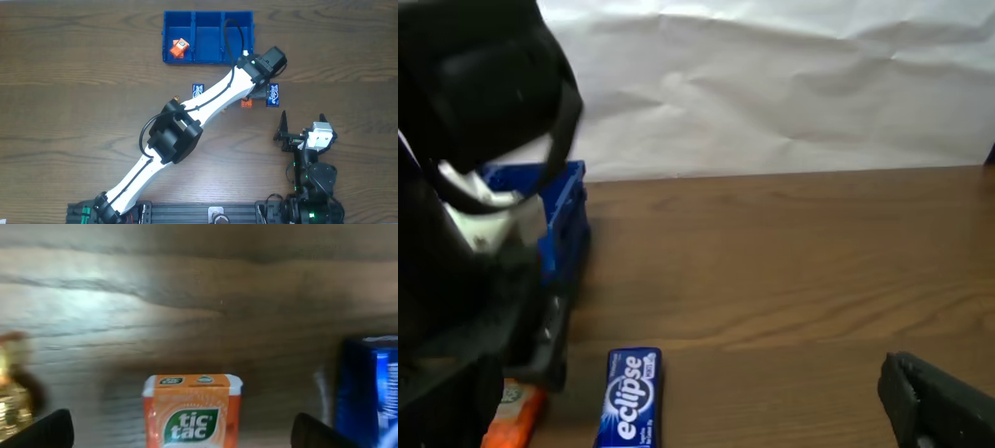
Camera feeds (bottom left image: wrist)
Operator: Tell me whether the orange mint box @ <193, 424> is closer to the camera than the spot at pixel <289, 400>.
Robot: yes
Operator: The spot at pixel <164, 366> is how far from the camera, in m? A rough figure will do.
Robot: 0.11 m
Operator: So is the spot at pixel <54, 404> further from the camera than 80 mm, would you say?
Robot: yes
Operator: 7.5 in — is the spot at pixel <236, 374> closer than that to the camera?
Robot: yes
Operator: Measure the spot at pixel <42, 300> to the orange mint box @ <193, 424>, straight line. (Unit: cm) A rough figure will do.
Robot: 8 cm
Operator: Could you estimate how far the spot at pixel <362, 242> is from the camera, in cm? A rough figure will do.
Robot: 11 cm
